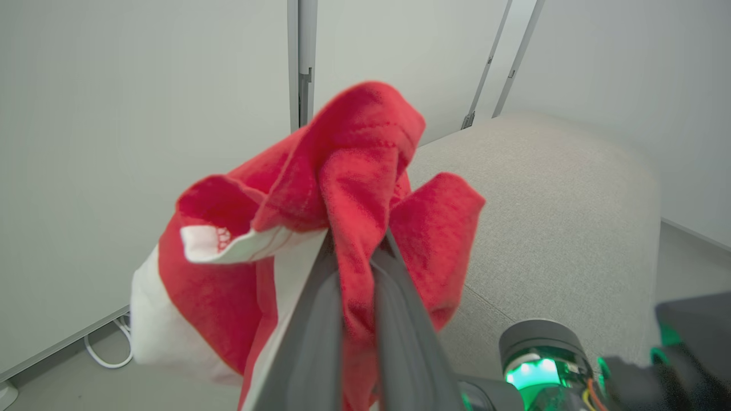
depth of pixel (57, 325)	0.478 m
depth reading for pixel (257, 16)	0.507 m
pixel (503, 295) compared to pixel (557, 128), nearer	pixel (503, 295)
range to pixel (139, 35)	0.394 m
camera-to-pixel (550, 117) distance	1.121 m
